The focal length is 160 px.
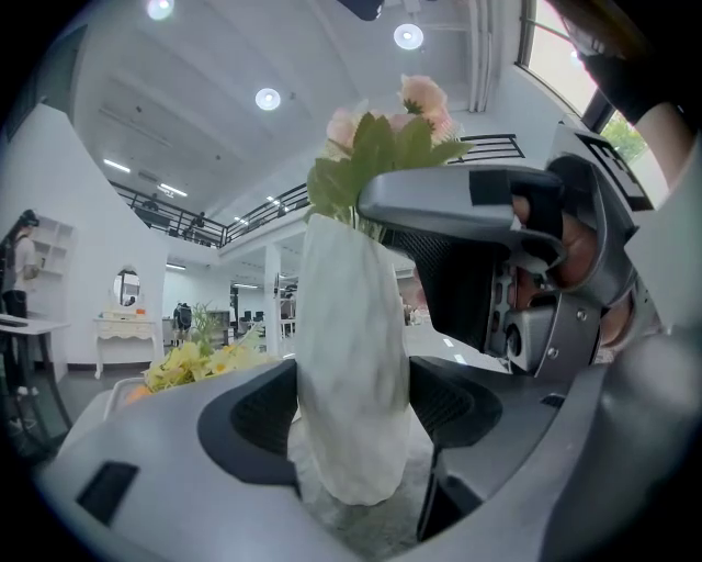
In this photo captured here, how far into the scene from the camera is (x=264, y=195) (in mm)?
5666

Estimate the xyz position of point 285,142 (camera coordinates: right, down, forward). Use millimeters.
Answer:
(-1859, -3911, 3718)

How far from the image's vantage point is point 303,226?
9.521 ft

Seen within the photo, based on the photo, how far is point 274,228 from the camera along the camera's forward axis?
3116 mm

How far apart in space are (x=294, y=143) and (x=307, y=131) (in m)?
0.509

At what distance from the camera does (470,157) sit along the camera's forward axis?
2.097m

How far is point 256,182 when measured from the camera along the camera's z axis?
449.6 cm

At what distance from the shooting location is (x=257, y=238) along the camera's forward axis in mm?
3379

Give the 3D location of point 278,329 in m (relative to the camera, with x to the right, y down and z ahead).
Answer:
(-1.371, 0.939, 2.885)

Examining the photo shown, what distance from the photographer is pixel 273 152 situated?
392.4cm

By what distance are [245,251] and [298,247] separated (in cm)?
133.9

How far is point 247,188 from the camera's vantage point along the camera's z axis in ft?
15.300

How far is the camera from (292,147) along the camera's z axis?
3809mm

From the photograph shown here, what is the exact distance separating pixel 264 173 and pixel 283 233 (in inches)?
118.09

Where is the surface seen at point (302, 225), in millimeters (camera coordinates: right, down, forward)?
(-908, -1004, 2915)
